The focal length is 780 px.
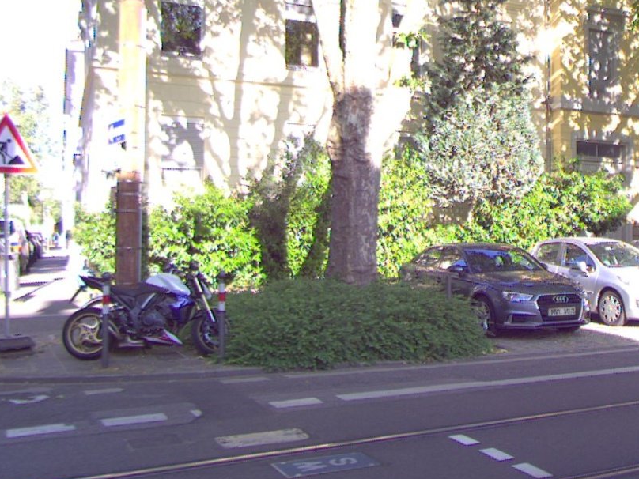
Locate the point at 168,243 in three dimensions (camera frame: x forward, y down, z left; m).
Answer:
(17.57, 0.06, 3.24)

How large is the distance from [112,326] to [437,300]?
413cm

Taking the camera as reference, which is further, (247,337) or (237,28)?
(237,28)

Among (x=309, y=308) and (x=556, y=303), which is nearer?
(x=309, y=308)

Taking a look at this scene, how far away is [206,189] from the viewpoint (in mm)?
17644

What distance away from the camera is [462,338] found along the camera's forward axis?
33.8ft

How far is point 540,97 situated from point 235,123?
10679 millimetres

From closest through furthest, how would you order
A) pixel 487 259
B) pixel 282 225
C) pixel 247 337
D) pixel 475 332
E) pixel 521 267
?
pixel 247 337
pixel 475 332
pixel 521 267
pixel 487 259
pixel 282 225

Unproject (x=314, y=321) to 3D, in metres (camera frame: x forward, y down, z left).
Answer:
(9.83, 0.97, 0.05)

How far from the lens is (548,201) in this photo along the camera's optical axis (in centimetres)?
2250

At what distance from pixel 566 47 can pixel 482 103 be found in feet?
24.3

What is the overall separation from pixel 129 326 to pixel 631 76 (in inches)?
889

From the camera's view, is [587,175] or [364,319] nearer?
[364,319]

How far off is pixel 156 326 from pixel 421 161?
12060 mm

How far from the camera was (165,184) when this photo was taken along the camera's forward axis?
21.3 metres

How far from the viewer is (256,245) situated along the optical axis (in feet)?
60.6

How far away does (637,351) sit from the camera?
947cm

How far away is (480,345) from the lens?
34.5 ft

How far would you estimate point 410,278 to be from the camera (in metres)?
11.5

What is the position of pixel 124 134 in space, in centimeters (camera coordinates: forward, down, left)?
(1043, -130, 248)

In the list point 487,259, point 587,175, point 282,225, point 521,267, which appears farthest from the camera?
point 587,175

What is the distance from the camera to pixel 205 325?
9.85m

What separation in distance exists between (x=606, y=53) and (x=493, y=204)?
9.32 meters
